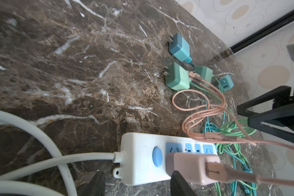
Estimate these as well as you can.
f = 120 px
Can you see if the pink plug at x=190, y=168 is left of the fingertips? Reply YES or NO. NO
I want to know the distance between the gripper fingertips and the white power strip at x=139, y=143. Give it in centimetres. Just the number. 4.9
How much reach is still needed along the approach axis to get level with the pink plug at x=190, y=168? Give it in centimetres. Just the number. 2.5
